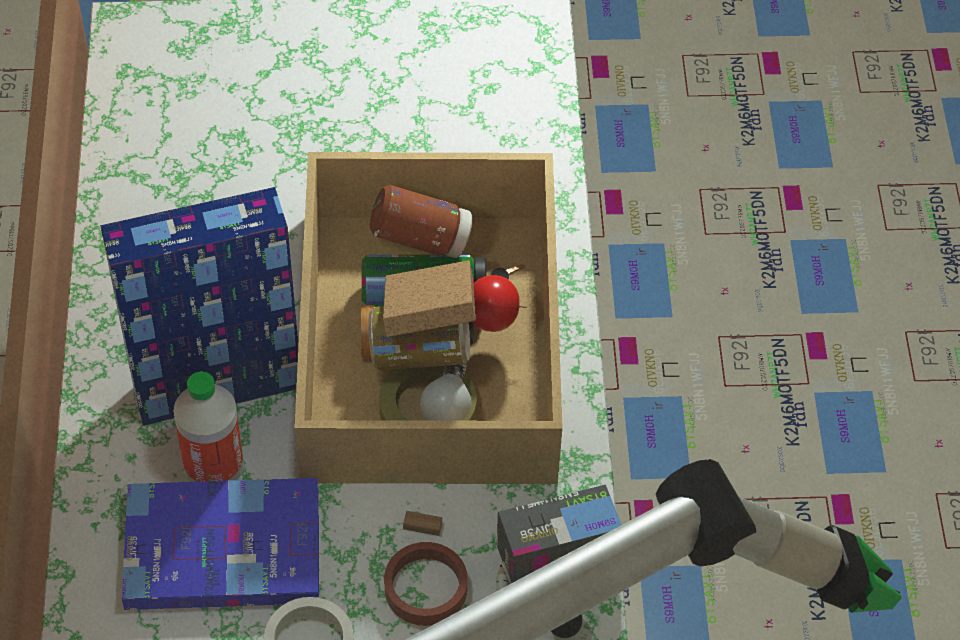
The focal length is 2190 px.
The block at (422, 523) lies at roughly 2.51 m from the camera.
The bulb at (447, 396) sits 2.52 m from the camera.
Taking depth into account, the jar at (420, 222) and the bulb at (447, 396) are 0.22 m apart.
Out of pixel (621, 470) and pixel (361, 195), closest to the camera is pixel (361, 195).
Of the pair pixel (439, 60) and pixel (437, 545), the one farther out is pixel (439, 60).
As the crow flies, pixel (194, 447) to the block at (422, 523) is 0.27 m.
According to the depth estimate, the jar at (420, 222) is 2.61 m from the camera.
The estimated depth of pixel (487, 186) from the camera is 2.72 m.
